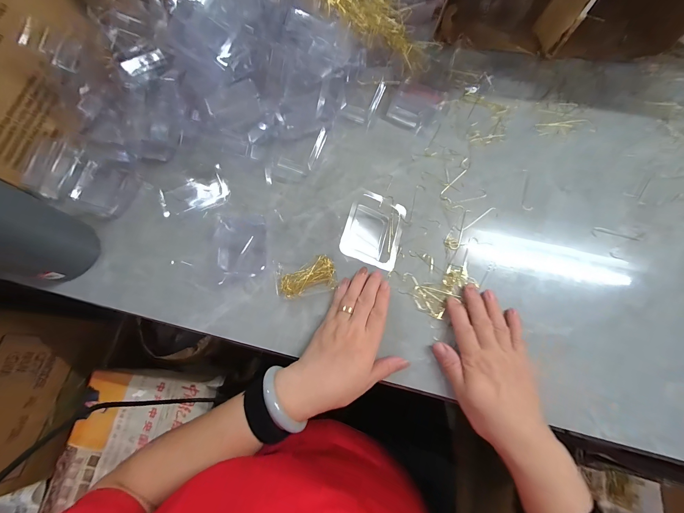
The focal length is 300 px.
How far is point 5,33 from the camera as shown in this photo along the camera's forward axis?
356mm

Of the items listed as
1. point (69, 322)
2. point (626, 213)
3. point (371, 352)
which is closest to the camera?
point (371, 352)

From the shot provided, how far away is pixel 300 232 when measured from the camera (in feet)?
1.326

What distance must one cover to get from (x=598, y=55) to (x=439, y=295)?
499 mm

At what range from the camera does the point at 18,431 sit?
53.2 cm

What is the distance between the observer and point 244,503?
228 millimetres

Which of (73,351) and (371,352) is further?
(73,351)

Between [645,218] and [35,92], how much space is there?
838 mm

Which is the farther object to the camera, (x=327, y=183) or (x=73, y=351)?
(x=73, y=351)

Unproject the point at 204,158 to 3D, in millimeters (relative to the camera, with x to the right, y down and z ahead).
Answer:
(-206, -147, 446)

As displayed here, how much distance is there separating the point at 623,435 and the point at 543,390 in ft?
0.314

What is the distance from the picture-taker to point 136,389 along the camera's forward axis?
24.10 inches

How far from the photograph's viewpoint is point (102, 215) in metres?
0.424

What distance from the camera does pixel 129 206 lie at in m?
0.428

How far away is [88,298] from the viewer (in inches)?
15.07

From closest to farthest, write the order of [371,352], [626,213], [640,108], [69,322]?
[371,352] < [626,213] < [640,108] < [69,322]

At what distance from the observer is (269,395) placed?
292mm

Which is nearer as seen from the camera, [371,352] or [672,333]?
[371,352]

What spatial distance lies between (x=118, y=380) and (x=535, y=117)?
3.006 ft

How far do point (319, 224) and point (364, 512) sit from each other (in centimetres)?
30.6

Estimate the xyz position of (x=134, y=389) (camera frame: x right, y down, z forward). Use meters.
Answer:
(-0.429, 0.274, 0.612)

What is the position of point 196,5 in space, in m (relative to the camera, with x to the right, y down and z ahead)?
(-0.174, -0.299, 0.354)

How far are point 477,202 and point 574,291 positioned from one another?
0.161 meters
